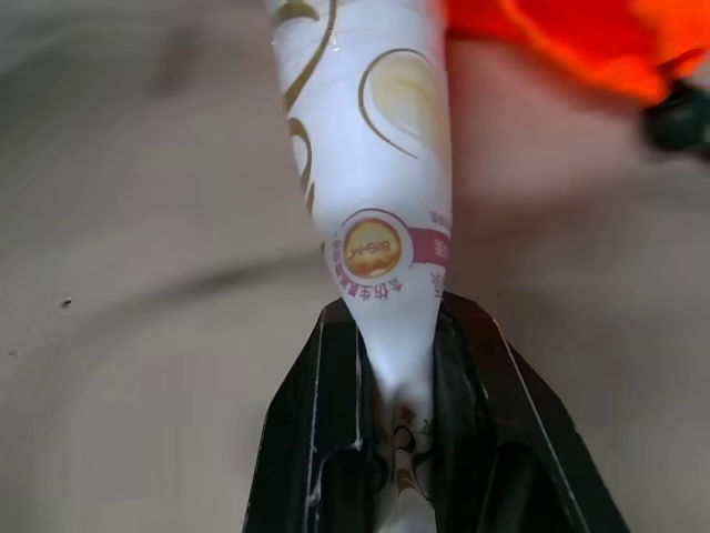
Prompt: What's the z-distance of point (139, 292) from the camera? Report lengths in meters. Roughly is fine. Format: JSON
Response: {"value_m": 0.12}

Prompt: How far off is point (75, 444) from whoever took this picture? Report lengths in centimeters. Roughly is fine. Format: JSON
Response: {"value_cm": 11}

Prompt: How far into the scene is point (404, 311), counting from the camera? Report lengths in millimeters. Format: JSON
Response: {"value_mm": 69}

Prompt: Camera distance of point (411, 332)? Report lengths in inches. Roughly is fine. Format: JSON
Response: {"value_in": 3}

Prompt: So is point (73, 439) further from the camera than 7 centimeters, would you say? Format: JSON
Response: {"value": true}

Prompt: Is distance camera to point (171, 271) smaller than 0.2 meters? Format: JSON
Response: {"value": true}

